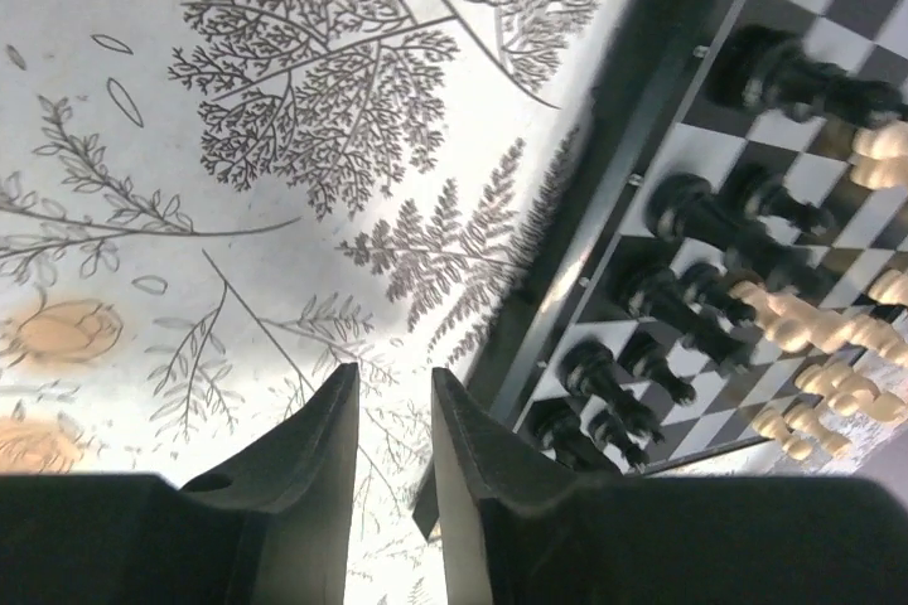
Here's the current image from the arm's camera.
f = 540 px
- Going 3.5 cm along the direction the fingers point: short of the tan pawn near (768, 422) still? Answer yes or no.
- Yes
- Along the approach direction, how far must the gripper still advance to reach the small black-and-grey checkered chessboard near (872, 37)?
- Roughly 7.1 cm
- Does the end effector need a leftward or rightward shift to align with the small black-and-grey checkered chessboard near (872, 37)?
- Right
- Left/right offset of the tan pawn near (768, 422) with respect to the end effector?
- Right by 20.7 cm
